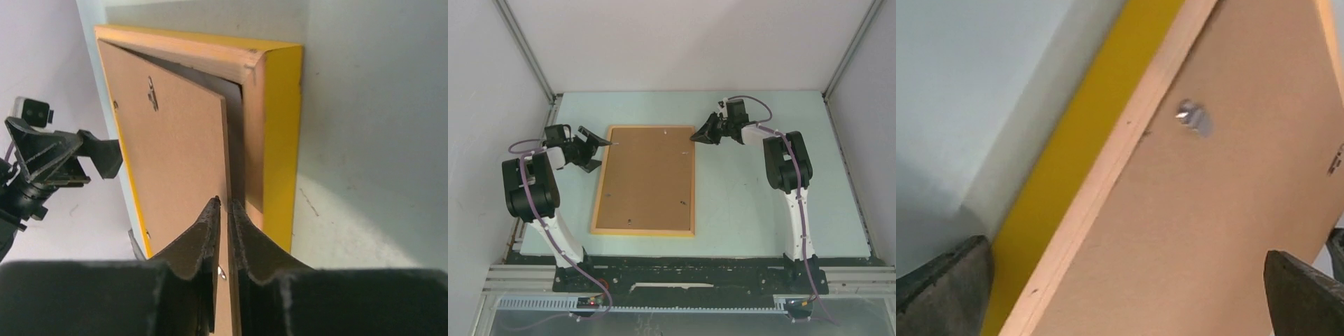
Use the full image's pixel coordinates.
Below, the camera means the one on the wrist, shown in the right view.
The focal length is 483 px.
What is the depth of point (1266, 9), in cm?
18.5
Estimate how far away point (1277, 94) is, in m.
0.23
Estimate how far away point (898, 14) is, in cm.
10.3
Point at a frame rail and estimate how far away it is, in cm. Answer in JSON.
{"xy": [1104, 100], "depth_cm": 14.5}
